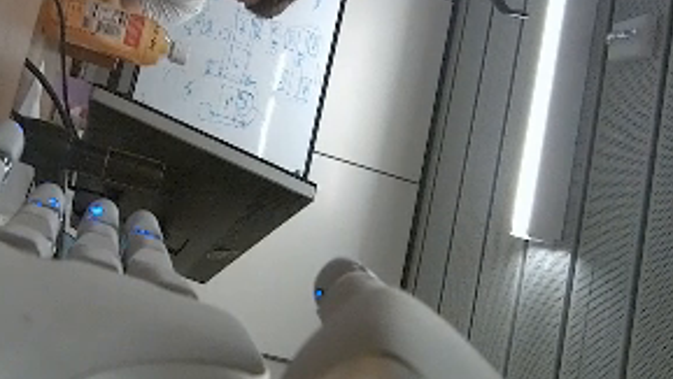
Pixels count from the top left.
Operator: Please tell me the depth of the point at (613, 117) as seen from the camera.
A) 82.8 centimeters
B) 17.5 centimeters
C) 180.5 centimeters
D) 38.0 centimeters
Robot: C
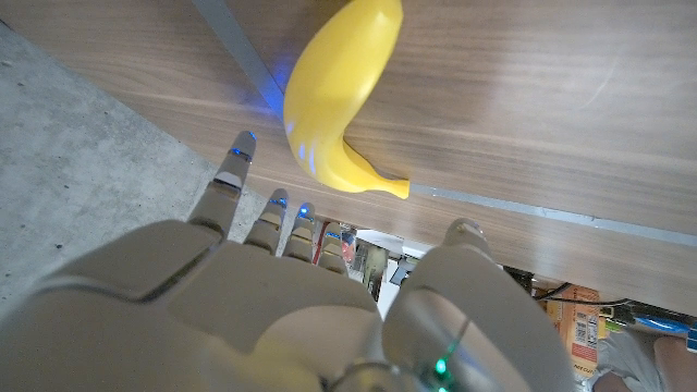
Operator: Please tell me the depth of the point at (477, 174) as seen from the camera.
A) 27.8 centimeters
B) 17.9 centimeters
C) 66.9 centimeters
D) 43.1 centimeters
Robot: B
